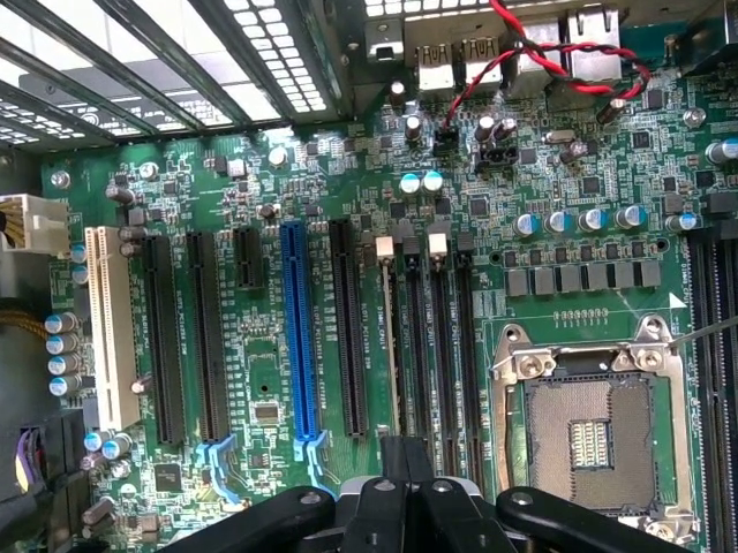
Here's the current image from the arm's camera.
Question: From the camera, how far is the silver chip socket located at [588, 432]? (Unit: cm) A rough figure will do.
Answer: It's about 19 cm away.

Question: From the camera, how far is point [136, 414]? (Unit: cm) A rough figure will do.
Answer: It's about 20 cm away.

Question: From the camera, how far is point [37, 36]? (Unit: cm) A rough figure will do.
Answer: It's about 12 cm away.

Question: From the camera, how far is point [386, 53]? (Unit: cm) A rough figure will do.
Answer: It's about 17 cm away.

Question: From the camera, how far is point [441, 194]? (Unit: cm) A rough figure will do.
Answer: It's about 19 cm away.

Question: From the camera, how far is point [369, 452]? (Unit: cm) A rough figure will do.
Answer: It's about 19 cm away.

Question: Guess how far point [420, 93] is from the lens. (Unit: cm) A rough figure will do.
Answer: It's 18 cm away.

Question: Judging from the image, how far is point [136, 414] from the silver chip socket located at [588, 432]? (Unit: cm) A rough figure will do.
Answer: Just about 19 cm.

